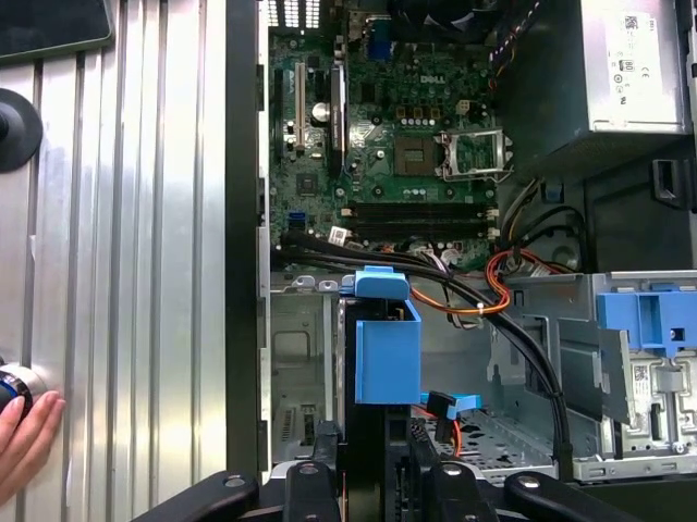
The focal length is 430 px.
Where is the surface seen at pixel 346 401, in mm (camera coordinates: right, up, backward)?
(-1, -43, -135)

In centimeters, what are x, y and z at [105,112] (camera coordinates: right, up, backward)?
(-24.5, 15.4, -42.9)

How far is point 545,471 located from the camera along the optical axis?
0.925 feet

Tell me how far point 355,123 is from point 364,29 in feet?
0.299

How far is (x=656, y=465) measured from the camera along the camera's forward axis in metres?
0.293

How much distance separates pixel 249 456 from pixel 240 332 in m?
0.074

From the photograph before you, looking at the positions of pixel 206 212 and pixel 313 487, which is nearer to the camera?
pixel 313 487

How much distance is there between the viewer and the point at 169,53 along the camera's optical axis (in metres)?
0.439

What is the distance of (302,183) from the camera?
426mm

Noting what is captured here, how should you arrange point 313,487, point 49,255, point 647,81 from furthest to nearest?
point 49,255 → point 647,81 → point 313,487

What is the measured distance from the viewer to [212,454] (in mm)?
414

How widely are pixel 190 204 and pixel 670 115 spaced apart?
1.370ft

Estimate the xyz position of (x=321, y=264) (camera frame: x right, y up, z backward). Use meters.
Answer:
(-0.022, 0.001, -0.358)

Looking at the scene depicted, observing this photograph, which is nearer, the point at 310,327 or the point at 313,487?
the point at 313,487

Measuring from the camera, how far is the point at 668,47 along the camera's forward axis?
12.71 inches

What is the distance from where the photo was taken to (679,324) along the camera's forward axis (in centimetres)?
29.4

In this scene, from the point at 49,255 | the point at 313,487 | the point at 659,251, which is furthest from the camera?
the point at 49,255

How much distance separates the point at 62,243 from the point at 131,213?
0.232 feet

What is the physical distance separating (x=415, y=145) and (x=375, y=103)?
0.060 m

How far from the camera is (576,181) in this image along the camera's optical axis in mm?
456

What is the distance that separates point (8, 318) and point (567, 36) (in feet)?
1.815

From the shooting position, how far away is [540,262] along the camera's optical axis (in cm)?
40.4

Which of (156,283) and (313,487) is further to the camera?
(156,283)
